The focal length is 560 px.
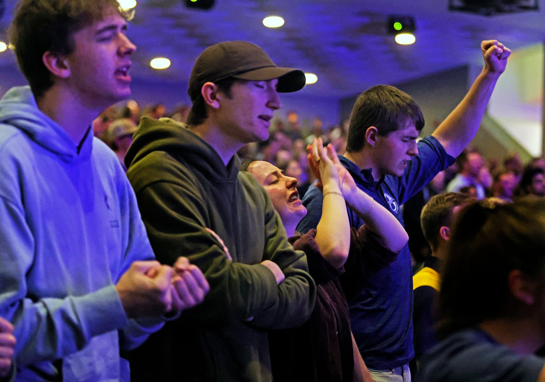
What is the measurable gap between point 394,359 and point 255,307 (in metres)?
0.94

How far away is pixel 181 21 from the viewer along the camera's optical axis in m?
8.39

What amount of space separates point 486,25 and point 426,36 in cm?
94

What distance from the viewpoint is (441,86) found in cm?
1188

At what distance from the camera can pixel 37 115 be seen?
1193 mm

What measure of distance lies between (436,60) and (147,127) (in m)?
10.4

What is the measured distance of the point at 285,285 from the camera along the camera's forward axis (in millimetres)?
1503

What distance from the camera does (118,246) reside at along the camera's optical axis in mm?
1315

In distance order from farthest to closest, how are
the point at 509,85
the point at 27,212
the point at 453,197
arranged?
1. the point at 509,85
2. the point at 453,197
3. the point at 27,212

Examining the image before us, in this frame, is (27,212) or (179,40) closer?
(27,212)

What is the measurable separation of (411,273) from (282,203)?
650mm

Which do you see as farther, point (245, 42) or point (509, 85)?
point (509, 85)

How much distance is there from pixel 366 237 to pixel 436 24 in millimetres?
7527

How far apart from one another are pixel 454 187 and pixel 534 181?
3.00ft

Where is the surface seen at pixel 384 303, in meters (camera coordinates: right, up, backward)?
(0.42, -0.42, -2.11)

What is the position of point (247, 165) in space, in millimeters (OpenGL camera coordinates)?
(-99, 102, -2223)

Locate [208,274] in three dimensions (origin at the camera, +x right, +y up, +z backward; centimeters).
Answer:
(-16, -20, -136)

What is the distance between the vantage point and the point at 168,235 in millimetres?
1419

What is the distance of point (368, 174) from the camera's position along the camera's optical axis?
229cm

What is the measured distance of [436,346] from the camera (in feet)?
3.90

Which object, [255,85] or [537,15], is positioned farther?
[537,15]

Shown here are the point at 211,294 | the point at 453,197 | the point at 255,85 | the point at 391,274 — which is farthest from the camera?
the point at 453,197

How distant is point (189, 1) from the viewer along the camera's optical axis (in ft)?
22.4
